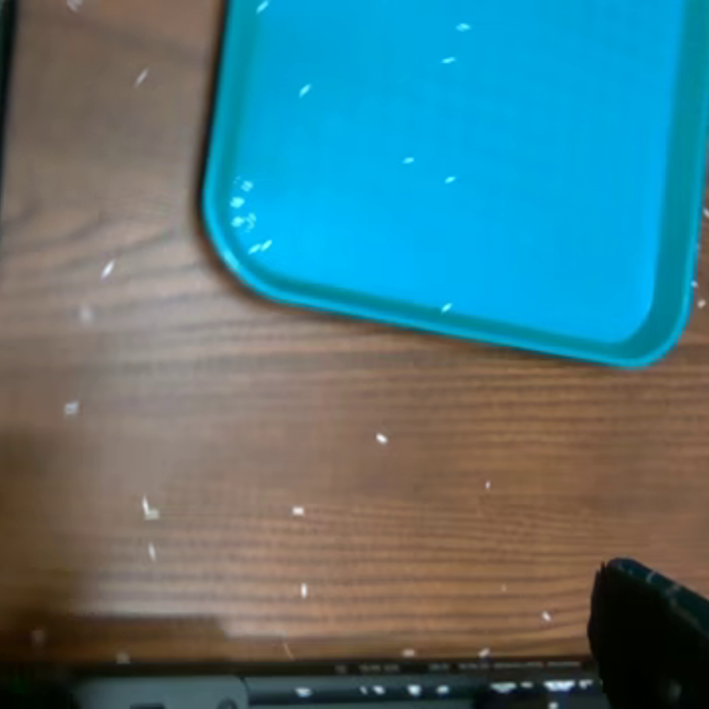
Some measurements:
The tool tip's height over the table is 9 inches.
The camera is 12 inches above the table.
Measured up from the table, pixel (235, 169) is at 0 inches.
